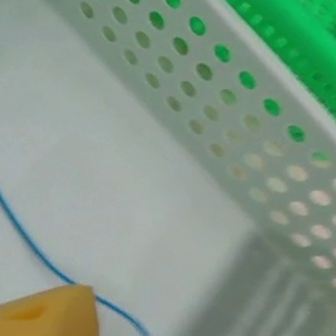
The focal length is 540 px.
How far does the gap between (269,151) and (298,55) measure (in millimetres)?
46

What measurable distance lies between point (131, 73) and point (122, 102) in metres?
0.015

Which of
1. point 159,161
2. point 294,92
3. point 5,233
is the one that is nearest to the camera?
point 294,92

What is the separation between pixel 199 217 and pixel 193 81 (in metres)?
0.066

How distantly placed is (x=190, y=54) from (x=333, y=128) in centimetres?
6.8

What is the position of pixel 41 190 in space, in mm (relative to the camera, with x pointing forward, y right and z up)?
(236, -52, -9)

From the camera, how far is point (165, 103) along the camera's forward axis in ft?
0.840

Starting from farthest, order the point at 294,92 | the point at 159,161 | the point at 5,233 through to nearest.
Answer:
the point at 159,161 > the point at 5,233 > the point at 294,92

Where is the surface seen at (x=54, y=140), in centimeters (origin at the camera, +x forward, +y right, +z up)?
(24.5, -4.9, 1.2)

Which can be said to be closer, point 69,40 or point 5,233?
point 5,233

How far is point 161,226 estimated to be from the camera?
0.822 feet

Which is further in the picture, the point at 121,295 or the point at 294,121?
the point at 121,295

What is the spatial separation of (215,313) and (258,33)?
0.125m

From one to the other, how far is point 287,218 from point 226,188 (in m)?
0.033

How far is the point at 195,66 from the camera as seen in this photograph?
229 millimetres

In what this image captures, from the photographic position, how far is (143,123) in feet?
0.865

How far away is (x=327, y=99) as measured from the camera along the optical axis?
8.45 inches

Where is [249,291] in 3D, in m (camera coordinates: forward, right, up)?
(0.257, 0.039, -0.058)

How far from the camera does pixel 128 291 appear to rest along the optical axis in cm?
23.6

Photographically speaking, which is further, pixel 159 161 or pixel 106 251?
pixel 159 161

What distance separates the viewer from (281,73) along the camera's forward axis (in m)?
0.203

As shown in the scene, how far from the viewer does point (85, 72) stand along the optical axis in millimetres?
260

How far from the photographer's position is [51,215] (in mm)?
234
